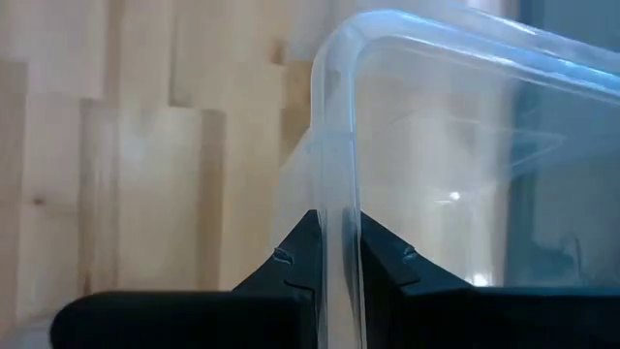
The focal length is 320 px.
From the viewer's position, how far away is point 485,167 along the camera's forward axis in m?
0.349

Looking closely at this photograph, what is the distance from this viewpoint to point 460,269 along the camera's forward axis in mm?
335

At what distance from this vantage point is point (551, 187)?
0.359 meters

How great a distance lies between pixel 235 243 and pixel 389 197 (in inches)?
5.93

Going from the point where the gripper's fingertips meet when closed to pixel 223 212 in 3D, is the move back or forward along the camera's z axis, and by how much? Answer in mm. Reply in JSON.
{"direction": "forward", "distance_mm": 145}

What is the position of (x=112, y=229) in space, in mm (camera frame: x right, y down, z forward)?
(-142, 41, 228)

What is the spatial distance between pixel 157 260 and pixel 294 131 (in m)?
0.148

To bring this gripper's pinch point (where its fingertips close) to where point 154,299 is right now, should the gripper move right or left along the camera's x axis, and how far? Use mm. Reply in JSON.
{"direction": "left", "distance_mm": 28}

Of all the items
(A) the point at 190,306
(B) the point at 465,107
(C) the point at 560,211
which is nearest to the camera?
(A) the point at 190,306

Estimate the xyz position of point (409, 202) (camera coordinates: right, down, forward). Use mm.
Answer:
(101, 29, 315)

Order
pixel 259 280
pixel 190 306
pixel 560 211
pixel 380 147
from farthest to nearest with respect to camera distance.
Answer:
pixel 560 211, pixel 380 147, pixel 259 280, pixel 190 306

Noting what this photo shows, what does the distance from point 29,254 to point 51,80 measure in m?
0.119

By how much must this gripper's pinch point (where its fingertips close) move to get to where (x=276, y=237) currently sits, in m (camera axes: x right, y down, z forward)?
(-0.037, 0.037, 0.161)

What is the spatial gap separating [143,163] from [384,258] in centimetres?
21.4

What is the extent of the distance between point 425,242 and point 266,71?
22.7 cm

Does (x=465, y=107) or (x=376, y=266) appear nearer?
(x=376, y=266)

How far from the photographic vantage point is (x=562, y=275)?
35.6cm

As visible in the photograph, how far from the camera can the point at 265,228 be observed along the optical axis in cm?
26.6

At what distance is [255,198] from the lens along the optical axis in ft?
0.862

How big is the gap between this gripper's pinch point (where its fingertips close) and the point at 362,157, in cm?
19.2

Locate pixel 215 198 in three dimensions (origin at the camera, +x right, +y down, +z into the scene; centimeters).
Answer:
(-7.4, 2.0, 25.2)

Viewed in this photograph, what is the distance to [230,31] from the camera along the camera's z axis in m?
0.252

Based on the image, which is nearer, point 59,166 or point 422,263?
point 422,263

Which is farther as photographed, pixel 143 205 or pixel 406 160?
pixel 406 160

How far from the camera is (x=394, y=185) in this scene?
1.014ft

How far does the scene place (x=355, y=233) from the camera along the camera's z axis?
9.6 centimetres

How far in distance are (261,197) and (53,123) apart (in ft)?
0.505
